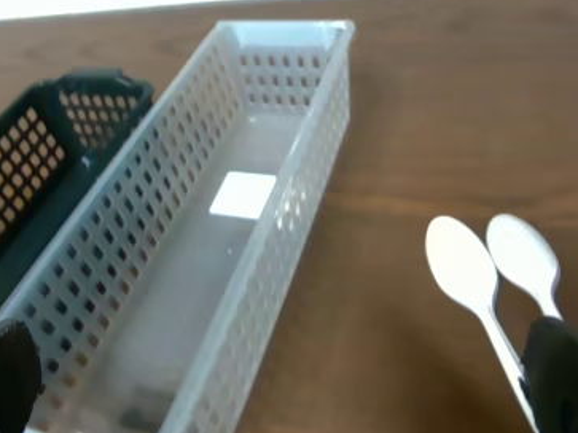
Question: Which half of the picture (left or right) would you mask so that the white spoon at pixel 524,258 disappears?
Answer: right

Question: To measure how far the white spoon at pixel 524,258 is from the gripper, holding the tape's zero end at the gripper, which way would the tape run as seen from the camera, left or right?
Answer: right

